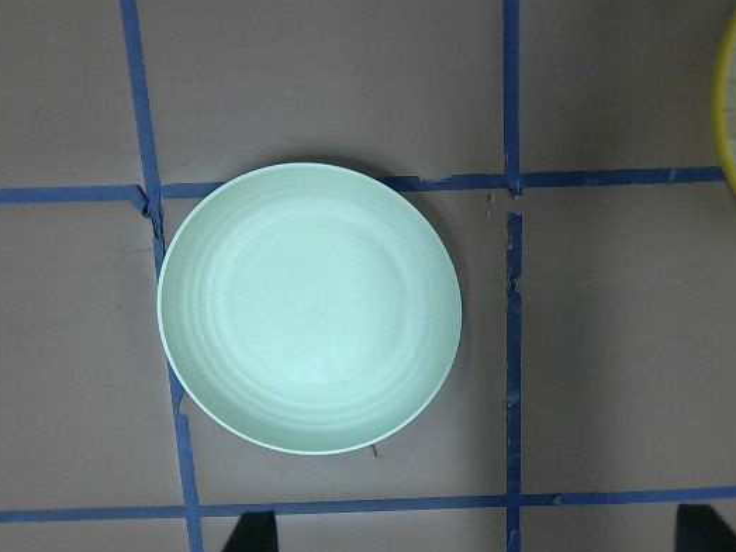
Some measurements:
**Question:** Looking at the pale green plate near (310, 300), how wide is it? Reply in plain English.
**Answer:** About 19.8 centimetres, judging by the image.

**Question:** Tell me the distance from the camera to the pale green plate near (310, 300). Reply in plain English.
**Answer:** Maybe 44.9 centimetres.

